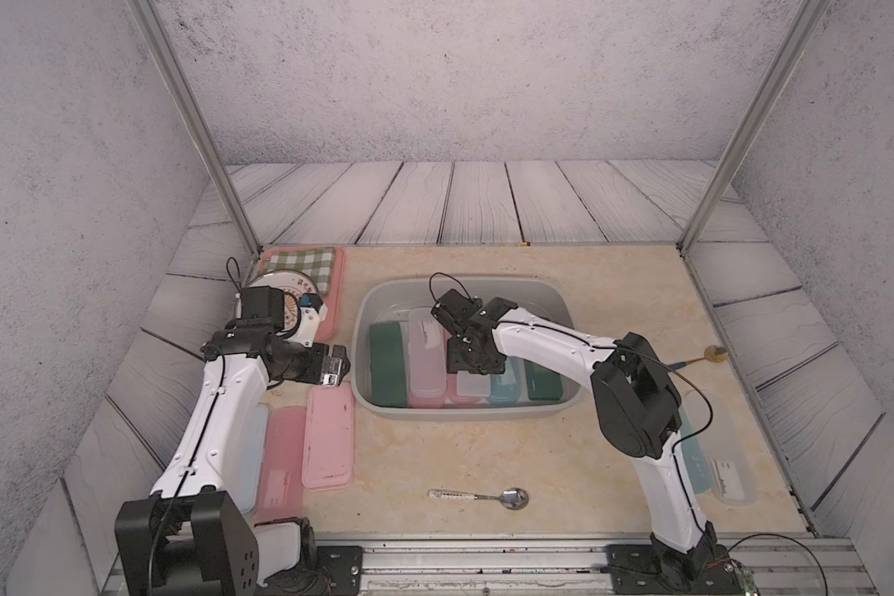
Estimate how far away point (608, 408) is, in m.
0.538
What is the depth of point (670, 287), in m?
1.150
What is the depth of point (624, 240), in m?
1.272
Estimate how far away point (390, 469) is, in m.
0.855
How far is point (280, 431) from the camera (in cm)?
88.6
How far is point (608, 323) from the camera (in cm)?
106.5
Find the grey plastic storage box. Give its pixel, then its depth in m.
(393, 361), 0.965 m
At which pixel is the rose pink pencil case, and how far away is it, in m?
(281, 485), 0.824 m
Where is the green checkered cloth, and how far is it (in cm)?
(315, 262), 118.5 cm
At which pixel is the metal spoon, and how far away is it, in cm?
(516, 498), 79.6 cm
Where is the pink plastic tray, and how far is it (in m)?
(332, 301), 1.110 m
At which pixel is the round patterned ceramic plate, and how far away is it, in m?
(292, 284), 1.121 m
